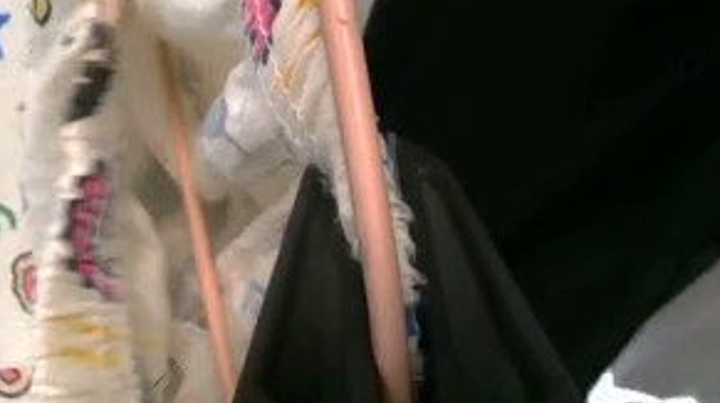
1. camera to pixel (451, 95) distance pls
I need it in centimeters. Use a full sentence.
Pixel (451, 95) has a depth from the camera of 54.0 centimeters.
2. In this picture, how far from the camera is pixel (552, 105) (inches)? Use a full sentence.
Pixel (552, 105) appears at a camera distance of 17.8 inches.
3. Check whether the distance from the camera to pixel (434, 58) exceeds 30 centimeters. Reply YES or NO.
YES
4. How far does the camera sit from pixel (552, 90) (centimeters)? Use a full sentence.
Seen from the camera, pixel (552, 90) lies at a depth of 45.3 centimeters.
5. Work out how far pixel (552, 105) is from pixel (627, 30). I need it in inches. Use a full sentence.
In the real scene, pixel (552, 105) and pixel (627, 30) are separated by 2.4 inches, point to point.
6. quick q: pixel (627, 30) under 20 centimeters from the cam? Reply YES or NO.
NO
